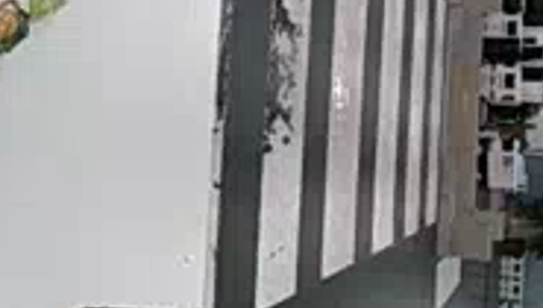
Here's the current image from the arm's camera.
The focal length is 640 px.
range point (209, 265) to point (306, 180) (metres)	0.88
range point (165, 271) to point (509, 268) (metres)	13.50
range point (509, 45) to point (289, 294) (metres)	6.99
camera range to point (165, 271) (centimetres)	57
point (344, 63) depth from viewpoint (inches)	132
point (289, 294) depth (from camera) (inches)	111
